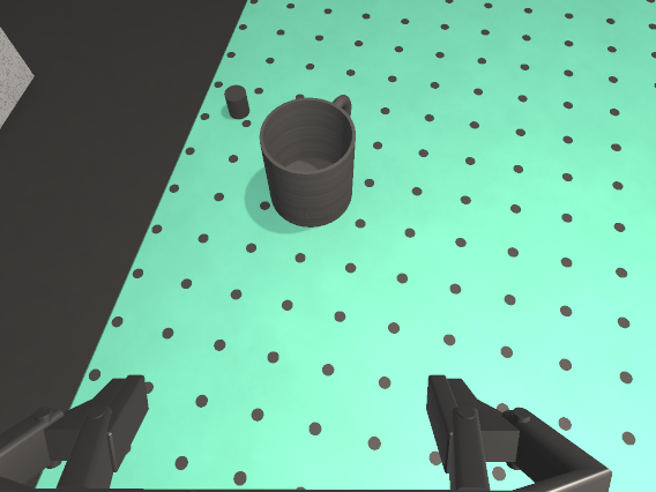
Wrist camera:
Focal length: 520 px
Operator: From where this photo was taken, how far away is the mug at (310, 148) (millimetres)?
Robot: 522 mm
Operator: How much distance lies between point (154, 288) and point (418, 98), point to point (millimetres)?
Robot: 349 mm
Operator: For my depth test, please say which of the cap at (237, 102) and point (343, 447) is the farther object.
Robot: The cap at (237, 102)
Operator: Please tell me the depth of point (418, 98) as seen from the camera. Answer in millimetres.
Robot: 578 mm
